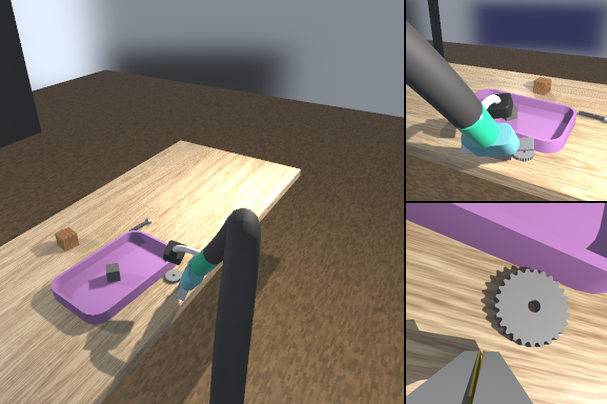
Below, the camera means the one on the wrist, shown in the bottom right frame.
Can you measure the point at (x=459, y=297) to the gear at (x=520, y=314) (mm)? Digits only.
35
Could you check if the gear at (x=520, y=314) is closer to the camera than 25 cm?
yes
